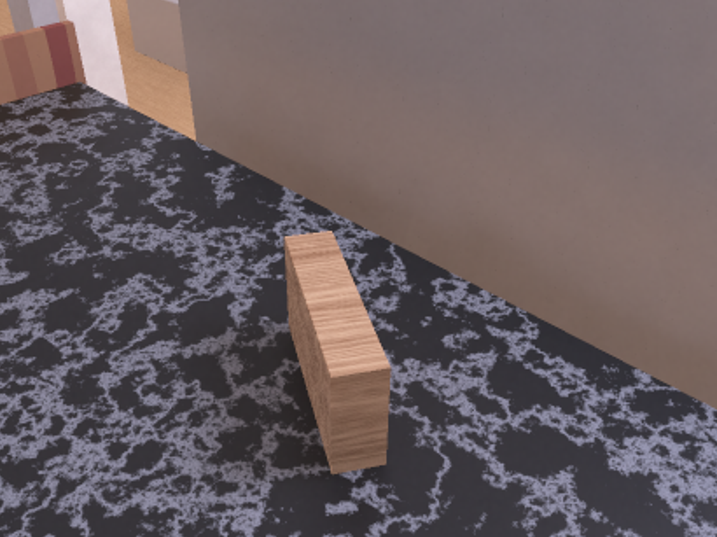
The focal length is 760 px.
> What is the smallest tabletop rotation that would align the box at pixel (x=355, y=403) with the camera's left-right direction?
Approx. 76°
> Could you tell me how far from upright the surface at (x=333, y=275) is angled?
Approx. 90°
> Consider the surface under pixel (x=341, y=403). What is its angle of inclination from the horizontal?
Approx. 90°
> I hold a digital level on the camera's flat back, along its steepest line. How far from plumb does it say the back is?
Approx. 34°
